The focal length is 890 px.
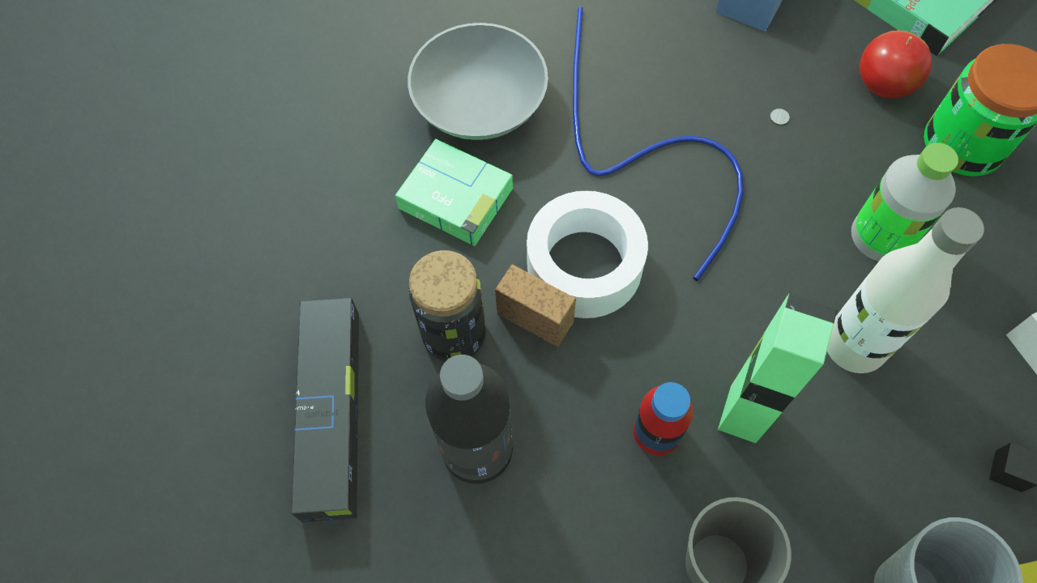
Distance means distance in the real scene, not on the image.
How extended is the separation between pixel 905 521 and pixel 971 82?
1.361 ft

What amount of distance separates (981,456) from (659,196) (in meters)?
0.385

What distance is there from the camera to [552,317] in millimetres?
802

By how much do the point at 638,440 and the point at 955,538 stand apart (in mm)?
262

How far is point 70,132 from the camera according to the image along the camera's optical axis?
37.98 inches

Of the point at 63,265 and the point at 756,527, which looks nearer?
the point at 756,527

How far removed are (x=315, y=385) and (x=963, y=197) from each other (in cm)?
67.4

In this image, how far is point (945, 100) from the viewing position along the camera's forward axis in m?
0.896

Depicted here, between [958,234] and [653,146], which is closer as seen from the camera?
[958,234]

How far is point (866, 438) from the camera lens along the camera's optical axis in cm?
81.0

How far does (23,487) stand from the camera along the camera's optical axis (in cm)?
80.2

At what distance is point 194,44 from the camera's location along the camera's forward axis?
1.013m

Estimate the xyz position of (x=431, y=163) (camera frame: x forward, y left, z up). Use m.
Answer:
(0.908, 0.089, 0.130)

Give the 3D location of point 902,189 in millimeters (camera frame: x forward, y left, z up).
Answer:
(795, -343, 91)

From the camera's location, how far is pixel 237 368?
848 mm

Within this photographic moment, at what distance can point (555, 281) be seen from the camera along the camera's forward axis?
0.828 metres

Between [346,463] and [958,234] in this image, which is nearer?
[958,234]
